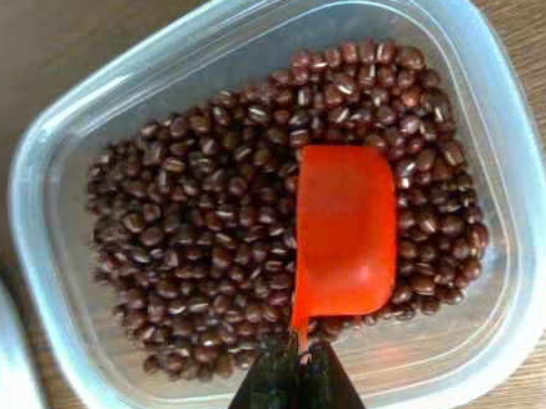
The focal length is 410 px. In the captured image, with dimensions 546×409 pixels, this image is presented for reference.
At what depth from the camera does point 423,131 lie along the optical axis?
0.12 meters

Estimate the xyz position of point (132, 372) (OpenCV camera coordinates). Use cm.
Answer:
(-5.2, 6.2, 15.3)

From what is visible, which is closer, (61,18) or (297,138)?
(297,138)

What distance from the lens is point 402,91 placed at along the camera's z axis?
0.12 metres

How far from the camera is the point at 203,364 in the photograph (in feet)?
0.48

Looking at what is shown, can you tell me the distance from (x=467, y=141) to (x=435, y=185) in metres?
0.02

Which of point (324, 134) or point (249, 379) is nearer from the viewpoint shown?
point (249, 379)

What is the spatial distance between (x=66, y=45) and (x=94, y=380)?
18.4 centimetres

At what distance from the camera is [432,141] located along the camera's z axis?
11.9 cm

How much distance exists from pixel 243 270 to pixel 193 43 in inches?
2.85

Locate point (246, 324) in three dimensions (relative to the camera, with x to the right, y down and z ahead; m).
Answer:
(-0.009, 0.041, 0.140)

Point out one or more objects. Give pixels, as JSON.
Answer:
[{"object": "scoop", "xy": [346, 242]}]

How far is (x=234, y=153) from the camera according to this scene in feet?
0.46

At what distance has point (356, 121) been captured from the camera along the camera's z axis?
12.5cm

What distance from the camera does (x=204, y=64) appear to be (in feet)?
0.41

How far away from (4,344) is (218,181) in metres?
0.20

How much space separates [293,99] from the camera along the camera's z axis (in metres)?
0.13

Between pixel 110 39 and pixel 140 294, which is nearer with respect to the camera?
pixel 140 294
